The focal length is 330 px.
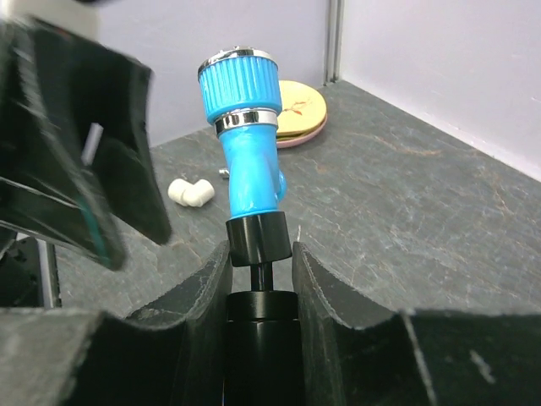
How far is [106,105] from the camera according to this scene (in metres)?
0.214

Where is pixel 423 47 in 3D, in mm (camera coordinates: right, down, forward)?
(300, -302, 633)

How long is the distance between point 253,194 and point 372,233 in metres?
0.377

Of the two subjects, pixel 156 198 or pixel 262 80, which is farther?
pixel 156 198

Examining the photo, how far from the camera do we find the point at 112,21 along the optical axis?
1.894ft

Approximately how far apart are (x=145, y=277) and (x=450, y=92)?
2.045ft

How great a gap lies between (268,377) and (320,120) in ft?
1.864

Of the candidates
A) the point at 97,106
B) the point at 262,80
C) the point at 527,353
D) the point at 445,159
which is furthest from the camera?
the point at 445,159

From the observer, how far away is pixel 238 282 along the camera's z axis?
0.318ft

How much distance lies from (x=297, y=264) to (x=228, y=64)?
8.7cm

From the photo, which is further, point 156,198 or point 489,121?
point 489,121

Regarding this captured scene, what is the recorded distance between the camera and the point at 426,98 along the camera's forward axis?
0.672 meters

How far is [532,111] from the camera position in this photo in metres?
0.516

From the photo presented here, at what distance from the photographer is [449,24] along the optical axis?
575 millimetres

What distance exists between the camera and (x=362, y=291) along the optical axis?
405 millimetres

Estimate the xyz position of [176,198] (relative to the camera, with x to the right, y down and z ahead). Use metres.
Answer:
(-0.147, -0.009, 0.524)

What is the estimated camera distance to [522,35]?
49.0 centimetres
